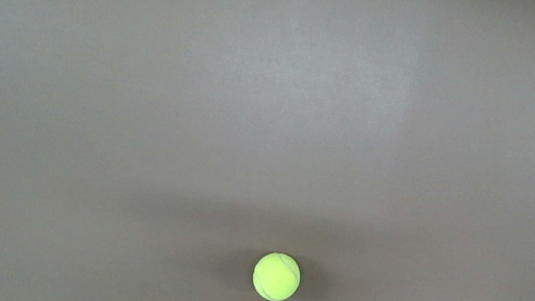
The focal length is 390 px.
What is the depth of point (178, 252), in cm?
55.5
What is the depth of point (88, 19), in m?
0.496
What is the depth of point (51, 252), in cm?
54.9
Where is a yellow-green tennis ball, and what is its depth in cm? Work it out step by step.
Position in the image: (276, 275)
Opposite edges: (276, 253), (276, 300)
Size in pixels = 300 − 253 = 47 px
Physical size ≈ 6.3 cm
Distance from the camera = focal length × physical size ÷ size in pixels = 390 × 6.3 ÷ 47 = 52.3 cm
